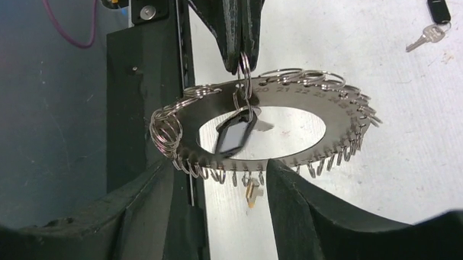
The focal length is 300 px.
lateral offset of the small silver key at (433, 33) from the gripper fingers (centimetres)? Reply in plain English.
In the left-right direction, the small silver key at (433, 33) is displaced from the claw by 28.8 cm to the right.
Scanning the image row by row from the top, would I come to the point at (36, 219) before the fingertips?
No.
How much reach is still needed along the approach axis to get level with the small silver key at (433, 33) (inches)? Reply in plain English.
The forward offset of the small silver key at (433, 33) from the gripper's fingertips along the approach axis is 10.9 in.
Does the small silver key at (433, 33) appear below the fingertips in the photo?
No.
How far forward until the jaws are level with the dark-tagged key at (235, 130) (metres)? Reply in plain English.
Looking down the gripper's axis, the fingertips are behind the dark-tagged key at (235, 130) by 0.024 m.
